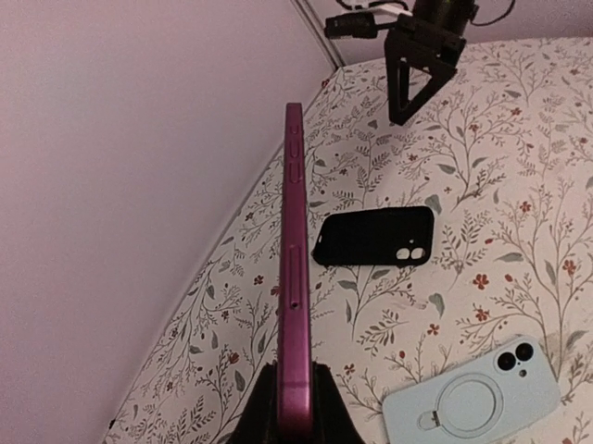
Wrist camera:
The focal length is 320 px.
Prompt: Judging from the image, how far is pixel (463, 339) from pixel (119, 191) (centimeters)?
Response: Around 49.9 centimeters.

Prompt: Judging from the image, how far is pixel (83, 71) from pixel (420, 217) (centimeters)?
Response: Around 52.5 centimeters.

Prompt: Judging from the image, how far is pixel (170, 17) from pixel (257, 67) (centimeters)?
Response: Around 21.8 centimeters.

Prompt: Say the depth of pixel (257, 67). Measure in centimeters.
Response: The camera is 62.4 centimeters from pixel (257, 67).

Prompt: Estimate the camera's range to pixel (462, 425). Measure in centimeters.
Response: 19.2 centimeters or so.

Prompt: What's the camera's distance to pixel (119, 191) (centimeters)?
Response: It's 44.5 centimeters away.

